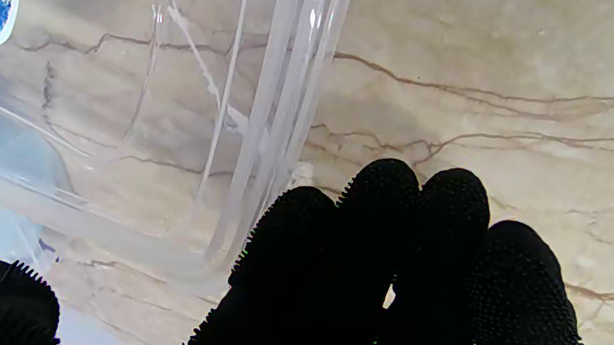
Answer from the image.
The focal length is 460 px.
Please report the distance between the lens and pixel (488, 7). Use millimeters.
~130mm

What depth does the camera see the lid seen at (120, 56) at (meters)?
~0.20m

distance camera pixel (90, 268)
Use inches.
~15in

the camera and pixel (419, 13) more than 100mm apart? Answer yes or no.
yes

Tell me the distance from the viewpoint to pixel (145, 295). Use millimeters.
~359mm

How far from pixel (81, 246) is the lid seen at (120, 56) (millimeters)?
~219mm

